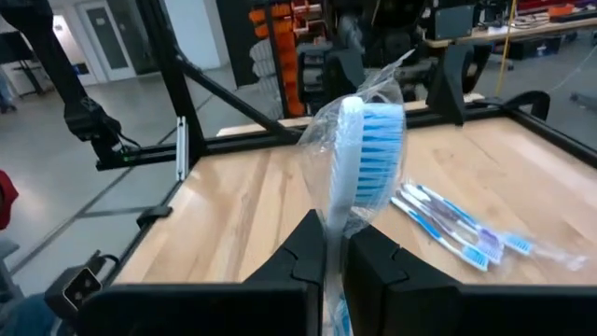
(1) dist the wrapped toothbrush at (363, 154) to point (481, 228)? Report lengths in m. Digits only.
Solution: 0.37
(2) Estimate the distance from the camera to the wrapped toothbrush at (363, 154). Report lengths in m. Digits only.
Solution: 0.08
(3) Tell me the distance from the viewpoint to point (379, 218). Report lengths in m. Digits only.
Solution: 0.44
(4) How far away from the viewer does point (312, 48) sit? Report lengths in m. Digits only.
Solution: 0.27
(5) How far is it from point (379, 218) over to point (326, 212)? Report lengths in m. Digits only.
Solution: 0.38
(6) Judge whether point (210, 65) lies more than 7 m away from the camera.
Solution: No
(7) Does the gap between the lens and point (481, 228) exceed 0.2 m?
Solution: Yes
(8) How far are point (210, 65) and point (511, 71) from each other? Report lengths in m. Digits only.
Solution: 4.61
